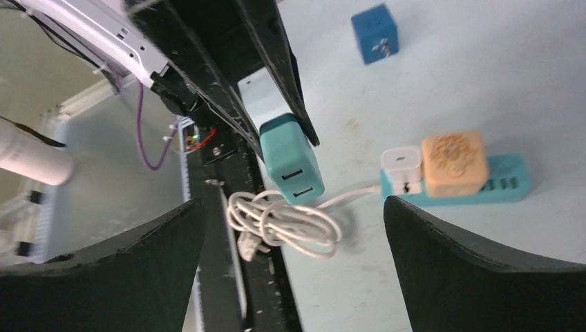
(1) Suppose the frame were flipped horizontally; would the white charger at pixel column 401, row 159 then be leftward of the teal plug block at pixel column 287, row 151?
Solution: yes
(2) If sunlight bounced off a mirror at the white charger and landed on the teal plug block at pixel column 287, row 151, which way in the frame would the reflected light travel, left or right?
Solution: left
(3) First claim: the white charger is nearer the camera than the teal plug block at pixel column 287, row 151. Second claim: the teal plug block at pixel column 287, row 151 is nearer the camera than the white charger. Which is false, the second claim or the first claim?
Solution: the first claim
